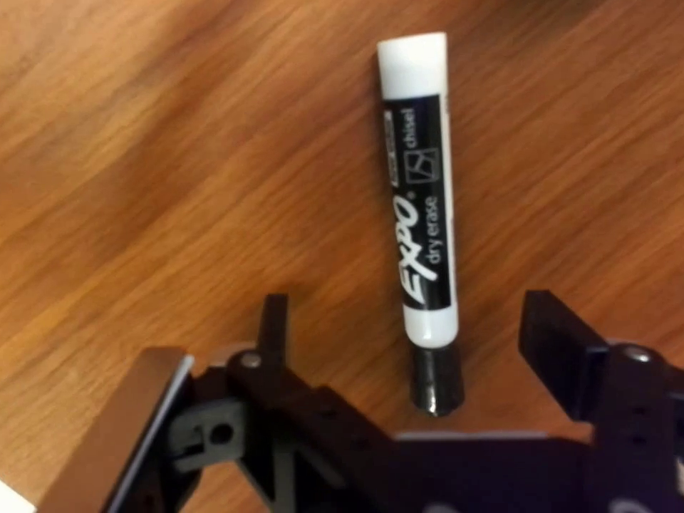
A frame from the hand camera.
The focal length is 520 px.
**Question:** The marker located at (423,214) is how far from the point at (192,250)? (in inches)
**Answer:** Estimated: 2.8 inches.

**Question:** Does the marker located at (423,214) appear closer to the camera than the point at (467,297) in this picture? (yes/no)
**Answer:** Yes

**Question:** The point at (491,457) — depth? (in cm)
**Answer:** Maybe 9.3 centimeters.

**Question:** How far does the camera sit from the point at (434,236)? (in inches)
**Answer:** 5.7 inches from the camera.

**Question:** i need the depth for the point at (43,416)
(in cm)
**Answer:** 17.1 centimeters from the camera.

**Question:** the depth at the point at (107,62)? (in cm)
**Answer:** It's about 13.8 centimeters away.

